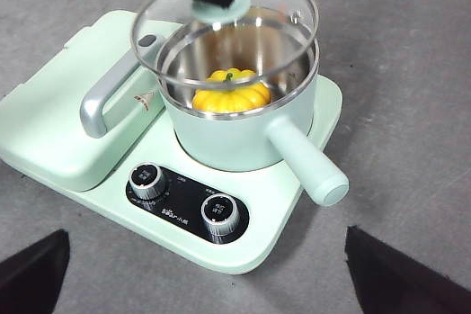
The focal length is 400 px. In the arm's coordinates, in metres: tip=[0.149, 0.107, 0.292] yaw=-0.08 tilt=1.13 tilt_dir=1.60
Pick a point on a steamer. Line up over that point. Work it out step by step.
Steamer: at (244, 141)
Where the gripper would land: below the image
Gap right in the image ≈ -0.001 m
Gap up in the image ≈ 0.188 m
Image right, in the arm's axes = (cos(yaw), sin(yaw)) = (cos(-0.08), sin(-0.08)) = (0.997, -0.080)
Image up, in the arm's axes = (-sin(yaw), cos(yaw)) = (0.080, 0.997)
Move = gap right × image right + gap up × image up = -0.001 × (0.997, -0.080) + 0.188 × (0.080, 0.997) = (0.014, 0.188) m
Goal = tip + move = (0.149, 0.107) + (0.014, 0.188) = (0.163, 0.295) m
Distance to move = √(0.014² + 0.188²) = 0.189 m
Already lined up (within 0.02 m)? 0.189 ≥ 0.02, so no
